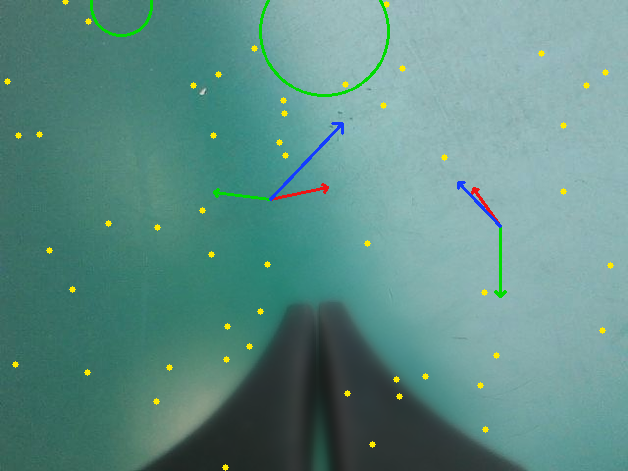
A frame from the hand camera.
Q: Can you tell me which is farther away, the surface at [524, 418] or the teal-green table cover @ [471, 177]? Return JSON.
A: {"value": "teal-green table cover @ [471, 177]"}
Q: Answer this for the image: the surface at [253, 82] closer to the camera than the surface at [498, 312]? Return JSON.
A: {"value": false}
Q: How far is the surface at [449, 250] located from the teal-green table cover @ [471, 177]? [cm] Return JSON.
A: {"value_cm": 6}
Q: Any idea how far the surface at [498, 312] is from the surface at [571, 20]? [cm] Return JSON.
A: {"value_cm": 23}
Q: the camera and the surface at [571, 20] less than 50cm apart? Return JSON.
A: {"value": true}
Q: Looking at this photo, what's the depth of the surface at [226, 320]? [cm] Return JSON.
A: {"value_cm": 35}
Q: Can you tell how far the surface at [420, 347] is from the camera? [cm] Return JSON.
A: {"value_cm": 32}
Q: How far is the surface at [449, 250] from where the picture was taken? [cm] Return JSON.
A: {"value_cm": 34}
